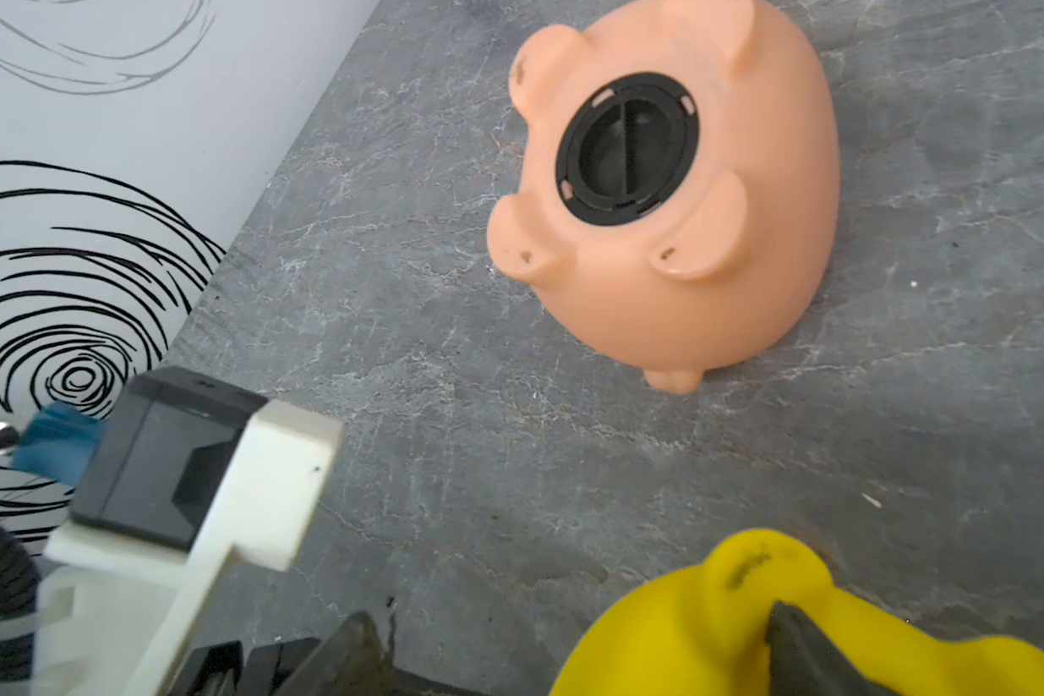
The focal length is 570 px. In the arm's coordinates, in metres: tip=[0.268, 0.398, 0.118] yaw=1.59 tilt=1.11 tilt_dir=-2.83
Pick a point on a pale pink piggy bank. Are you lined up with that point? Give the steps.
Pale pink piggy bank: pixel (664, 228)
Where the gripper would land if it went straight down: (747, 668)
Offset right in the picture ≈ 0.018 m (as if seen from straight overhead; perspective puts the point's pixel left of the landing spot)
Offset up in the picture ≈ 0.086 m
Picture right, in the arm's axes = (cos(yaw), sin(yaw)) = (cos(1.59), sin(1.59)) = (-0.019, 1.000)
Picture up, in the arm's axes = (-sin(yaw), cos(yaw)) = (-1.000, -0.019)
Move = offset right × picture right + offset up × picture up = 0.018 × (-0.019, 1.000) + 0.086 × (-1.000, -0.019) = (-0.086, 0.016) m
Goal = tip + move = (0.268, 0.398) + (-0.086, 0.016) = (0.182, 0.414) m
Length of the move = √((-0.086)² + 0.016²) = 0.087 m
Lined up (within 0.02 m)? 0.087 ≥ 0.02, so no
